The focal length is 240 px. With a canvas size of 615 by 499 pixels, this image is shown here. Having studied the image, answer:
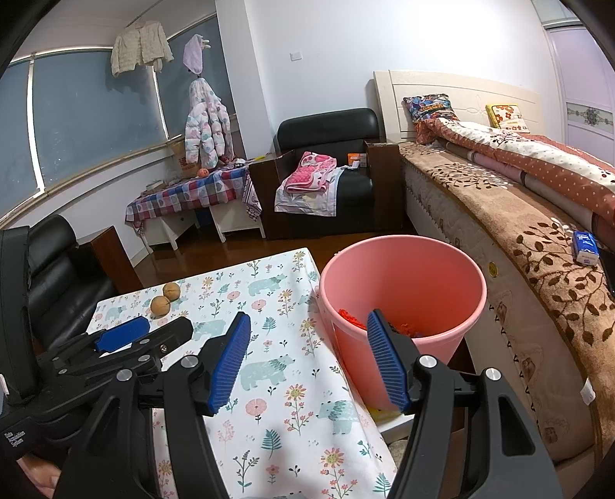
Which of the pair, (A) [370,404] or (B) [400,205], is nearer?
(A) [370,404]

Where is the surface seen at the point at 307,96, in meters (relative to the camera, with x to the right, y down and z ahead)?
(0.000, -1.305, 1.738)

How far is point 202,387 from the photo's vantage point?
0.206 feet

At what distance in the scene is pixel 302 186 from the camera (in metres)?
1.336

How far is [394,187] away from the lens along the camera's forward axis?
4.262 feet

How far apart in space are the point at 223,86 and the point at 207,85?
390mm

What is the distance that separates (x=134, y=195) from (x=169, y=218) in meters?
0.498

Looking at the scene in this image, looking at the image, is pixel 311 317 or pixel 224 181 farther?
pixel 224 181

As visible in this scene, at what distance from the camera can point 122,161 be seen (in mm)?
1575

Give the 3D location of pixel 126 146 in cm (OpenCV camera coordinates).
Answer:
(-171.6, -98.8, 161.5)

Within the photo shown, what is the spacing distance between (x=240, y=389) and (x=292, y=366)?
67mm

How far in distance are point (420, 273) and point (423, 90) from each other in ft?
5.960

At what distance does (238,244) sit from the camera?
5.662 feet

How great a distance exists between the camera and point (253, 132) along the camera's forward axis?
6.145 ft

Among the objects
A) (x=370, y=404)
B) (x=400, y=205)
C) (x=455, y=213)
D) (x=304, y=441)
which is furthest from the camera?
(x=400, y=205)

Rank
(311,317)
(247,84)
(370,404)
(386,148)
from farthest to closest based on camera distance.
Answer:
1. (247,84)
2. (386,148)
3. (370,404)
4. (311,317)

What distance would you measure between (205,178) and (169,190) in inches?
14.67

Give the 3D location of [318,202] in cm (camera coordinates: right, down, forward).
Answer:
(6.2, -27.2, 137.4)

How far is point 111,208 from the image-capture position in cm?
152.1

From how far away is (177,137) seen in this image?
2.108 meters

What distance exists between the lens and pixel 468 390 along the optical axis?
6.0 centimetres

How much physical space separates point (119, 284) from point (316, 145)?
1637 millimetres

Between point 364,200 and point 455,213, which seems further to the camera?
point 364,200
